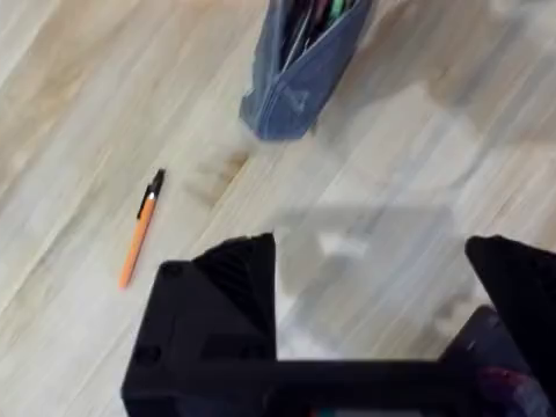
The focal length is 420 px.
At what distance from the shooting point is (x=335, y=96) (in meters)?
0.466

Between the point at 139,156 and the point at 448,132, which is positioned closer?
the point at 448,132

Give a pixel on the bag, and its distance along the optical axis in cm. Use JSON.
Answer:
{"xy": [297, 71], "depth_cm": 38.7}

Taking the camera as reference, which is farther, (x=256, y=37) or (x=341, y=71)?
(x=256, y=37)

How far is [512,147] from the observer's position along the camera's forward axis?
1.422 feet

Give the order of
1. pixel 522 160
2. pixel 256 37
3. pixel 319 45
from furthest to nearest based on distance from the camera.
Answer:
1. pixel 256 37
2. pixel 522 160
3. pixel 319 45

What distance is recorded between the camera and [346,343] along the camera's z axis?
1.456ft

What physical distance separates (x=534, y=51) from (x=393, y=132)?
0.164 meters

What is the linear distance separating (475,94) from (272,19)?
22.5 centimetres

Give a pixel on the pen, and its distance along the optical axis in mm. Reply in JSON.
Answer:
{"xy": [140, 226], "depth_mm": 480}

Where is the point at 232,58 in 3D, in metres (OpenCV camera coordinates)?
(-0.053, -0.173, 0.488)

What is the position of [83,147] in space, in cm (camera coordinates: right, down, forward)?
(-23.3, -7.3, 50.6)

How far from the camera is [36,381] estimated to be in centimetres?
49.3

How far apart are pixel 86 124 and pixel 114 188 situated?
87 mm

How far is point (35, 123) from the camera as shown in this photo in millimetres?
519

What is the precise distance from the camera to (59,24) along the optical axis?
1.723 ft

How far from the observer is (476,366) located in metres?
0.415

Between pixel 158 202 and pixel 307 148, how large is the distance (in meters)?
0.182

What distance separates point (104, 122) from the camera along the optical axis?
0.505 m
